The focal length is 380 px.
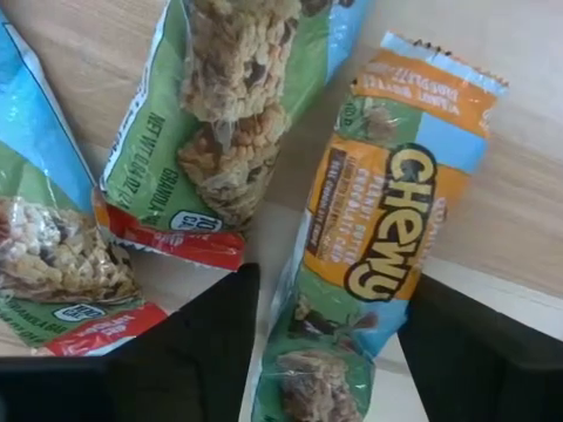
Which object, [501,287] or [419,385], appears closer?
[419,385]

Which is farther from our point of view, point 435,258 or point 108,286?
point 435,258

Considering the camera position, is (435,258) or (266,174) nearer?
(266,174)

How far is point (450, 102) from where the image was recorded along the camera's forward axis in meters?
0.07

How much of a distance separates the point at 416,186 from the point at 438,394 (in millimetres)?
44

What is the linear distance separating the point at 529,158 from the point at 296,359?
0.08 m

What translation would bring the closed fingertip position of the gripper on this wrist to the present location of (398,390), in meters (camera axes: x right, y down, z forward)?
(0.028, 0.043, 0.021)

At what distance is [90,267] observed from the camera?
0.09 m

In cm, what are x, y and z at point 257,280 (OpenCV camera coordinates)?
(-0.6, 1.9, 10.2)

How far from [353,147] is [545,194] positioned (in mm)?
64

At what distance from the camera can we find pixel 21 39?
0.08 metres

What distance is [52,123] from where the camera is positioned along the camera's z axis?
0.08 metres

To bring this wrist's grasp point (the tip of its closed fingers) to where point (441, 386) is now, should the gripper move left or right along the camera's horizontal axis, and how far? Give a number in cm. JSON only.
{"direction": "right", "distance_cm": 2.1}

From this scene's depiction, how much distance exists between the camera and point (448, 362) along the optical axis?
7.4 centimetres

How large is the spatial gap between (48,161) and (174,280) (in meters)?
0.05

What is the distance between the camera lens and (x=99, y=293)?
8.8 centimetres

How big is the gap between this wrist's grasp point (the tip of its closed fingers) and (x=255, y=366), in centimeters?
3.8

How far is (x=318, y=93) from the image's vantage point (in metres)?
0.08

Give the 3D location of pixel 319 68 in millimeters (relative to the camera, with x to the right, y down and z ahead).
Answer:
(8, -29, 77)

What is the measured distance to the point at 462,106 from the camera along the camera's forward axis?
2.63 inches

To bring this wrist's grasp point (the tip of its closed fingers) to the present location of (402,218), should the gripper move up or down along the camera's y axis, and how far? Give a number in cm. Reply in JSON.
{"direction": "up", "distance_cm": 1.8}

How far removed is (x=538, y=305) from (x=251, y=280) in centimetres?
8.9

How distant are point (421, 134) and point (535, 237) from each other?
6.2cm

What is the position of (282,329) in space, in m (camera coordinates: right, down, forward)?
(0.000, 0.028, 0.089)

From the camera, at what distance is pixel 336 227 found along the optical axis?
76 millimetres
